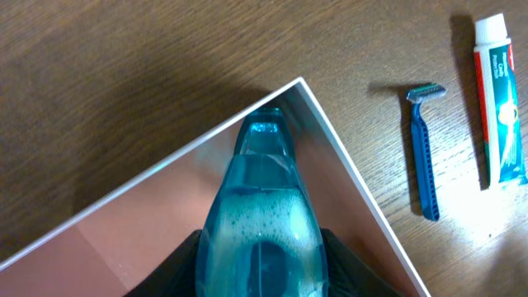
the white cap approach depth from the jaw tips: 147 mm
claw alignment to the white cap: 168 mm right and 67 mm up
